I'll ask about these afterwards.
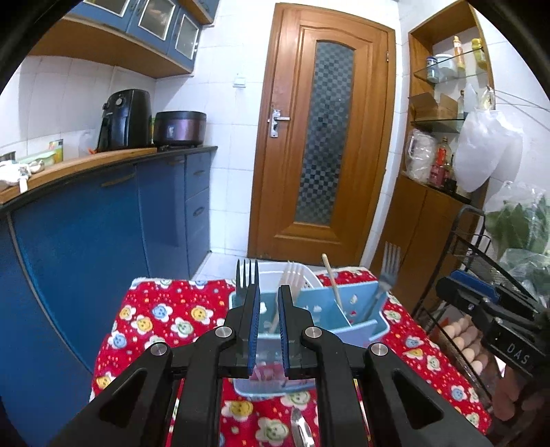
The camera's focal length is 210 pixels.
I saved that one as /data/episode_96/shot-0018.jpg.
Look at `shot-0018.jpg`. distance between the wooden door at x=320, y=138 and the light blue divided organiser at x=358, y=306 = 47 inches
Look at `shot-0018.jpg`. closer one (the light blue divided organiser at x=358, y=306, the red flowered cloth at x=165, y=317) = The light blue divided organiser
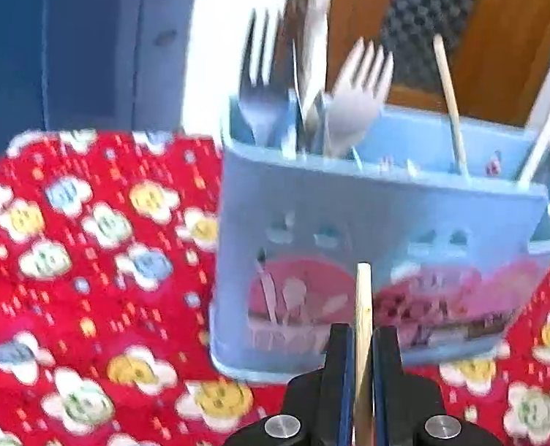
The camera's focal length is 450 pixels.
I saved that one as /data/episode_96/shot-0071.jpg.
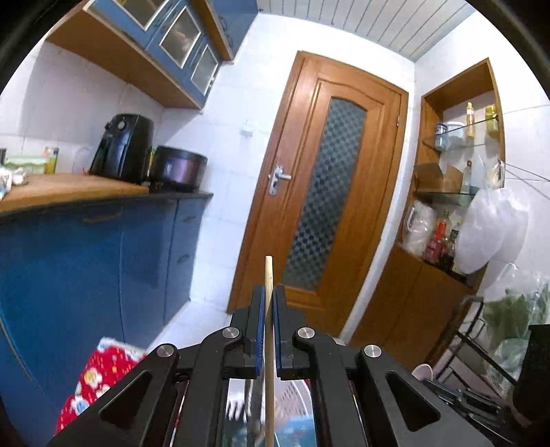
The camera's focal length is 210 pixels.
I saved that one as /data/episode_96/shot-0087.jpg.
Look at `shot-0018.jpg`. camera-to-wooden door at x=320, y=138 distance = 47 inches
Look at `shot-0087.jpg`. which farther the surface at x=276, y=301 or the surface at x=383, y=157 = The surface at x=383, y=157
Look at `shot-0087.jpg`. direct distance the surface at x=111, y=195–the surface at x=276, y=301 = 22 inches
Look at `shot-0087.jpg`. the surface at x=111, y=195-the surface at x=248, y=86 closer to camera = The surface at x=111, y=195
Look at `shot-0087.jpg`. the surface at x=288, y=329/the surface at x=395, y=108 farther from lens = The surface at x=395, y=108
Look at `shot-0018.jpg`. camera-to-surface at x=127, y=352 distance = 9 inches
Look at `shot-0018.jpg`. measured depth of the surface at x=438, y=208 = 29 inches
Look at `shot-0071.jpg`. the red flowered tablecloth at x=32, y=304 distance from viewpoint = 10 inches
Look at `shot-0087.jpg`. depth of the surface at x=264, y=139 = 48 inches
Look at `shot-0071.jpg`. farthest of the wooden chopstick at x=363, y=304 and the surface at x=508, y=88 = The surface at x=508, y=88
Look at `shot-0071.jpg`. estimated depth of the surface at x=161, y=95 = 51 inches
